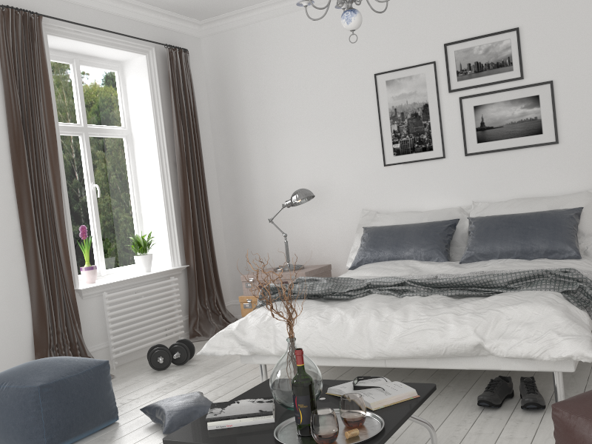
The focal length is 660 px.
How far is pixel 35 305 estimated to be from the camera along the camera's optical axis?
4.54m

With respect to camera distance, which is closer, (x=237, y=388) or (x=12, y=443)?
(x=12, y=443)

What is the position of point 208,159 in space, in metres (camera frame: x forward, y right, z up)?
(6.56, -0.88, 0.62)

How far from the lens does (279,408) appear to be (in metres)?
2.63

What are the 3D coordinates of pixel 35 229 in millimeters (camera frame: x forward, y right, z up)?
(4538, -1813, -49)

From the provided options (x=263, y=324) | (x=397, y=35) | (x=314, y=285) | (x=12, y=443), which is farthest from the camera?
(x=397, y=35)

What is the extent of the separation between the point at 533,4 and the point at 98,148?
12.4ft

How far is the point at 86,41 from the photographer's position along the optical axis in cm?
529

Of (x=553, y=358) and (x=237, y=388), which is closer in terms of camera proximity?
(x=553, y=358)

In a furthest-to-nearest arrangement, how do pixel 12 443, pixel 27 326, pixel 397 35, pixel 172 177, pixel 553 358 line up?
1. pixel 172 177
2. pixel 397 35
3. pixel 27 326
4. pixel 12 443
5. pixel 553 358

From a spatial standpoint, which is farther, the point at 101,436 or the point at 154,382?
the point at 154,382

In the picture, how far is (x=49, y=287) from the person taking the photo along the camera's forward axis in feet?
15.2

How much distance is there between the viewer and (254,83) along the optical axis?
20.9 feet

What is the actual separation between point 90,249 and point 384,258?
2479 mm

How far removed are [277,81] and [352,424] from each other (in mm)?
4458

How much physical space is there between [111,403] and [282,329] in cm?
105

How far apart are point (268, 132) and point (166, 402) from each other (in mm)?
3349

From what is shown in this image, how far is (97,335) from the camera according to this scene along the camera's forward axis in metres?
5.07

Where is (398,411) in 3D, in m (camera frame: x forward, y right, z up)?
(2.45, 0.38, -0.71)

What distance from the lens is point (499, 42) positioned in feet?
17.3

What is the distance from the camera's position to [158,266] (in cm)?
605

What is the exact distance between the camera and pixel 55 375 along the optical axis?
340 centimetres

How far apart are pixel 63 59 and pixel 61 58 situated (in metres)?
0.02
